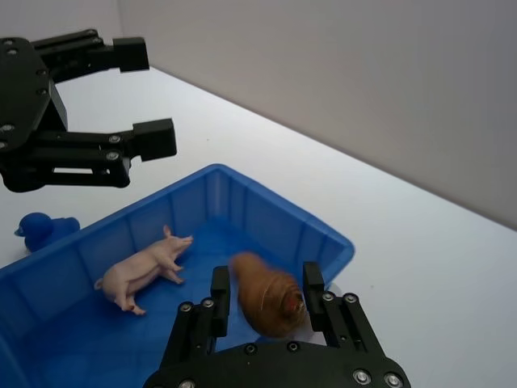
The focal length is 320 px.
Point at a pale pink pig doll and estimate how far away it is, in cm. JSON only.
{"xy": [145, 271], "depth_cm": 28.5}
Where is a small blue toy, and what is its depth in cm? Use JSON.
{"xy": [41, 230], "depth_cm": 30.7}
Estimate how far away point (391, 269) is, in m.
0.35
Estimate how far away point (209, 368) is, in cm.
10.3
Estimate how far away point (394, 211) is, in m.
0.43
